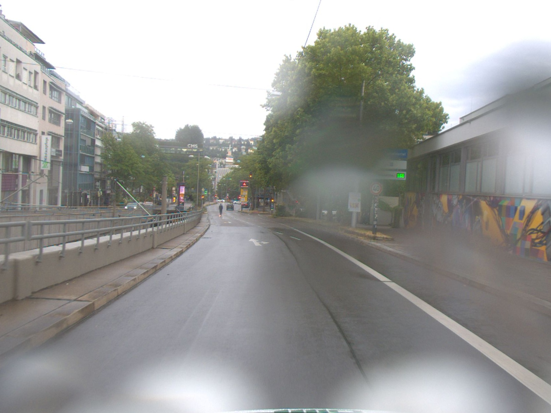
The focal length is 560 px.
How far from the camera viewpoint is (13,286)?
24.6ft

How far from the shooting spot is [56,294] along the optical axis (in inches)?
329

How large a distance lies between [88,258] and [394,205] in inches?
1893

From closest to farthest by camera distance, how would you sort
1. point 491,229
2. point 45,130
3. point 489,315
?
point 489,315
point 491,229
point 45,130

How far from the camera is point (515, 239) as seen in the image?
20703 mm

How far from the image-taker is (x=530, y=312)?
8.49 metres

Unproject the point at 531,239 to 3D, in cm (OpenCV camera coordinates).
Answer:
(883, 108, 1899)

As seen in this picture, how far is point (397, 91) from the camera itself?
110ft

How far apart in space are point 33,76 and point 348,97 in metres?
41.7

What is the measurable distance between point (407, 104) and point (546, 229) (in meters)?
17.1

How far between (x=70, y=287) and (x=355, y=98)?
32741mm

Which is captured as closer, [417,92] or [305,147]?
[305,147]

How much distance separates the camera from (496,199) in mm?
23012

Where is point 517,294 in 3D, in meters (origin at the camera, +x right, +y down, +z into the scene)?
(4.24, 1.47, 9.65)

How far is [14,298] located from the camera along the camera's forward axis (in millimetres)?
7567

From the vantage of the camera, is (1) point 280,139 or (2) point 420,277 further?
(1) point 280,139

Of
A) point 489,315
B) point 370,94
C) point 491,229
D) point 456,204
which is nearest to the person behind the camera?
point 489,315

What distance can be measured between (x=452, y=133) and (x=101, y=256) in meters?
23.8

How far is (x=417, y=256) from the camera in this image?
55.4 ft

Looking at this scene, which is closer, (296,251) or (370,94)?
(296,251)

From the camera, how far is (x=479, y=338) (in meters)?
6.67

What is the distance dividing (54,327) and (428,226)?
115ft

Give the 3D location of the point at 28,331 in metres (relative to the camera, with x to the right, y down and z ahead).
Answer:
(-2.66, 1.28, 6.04)
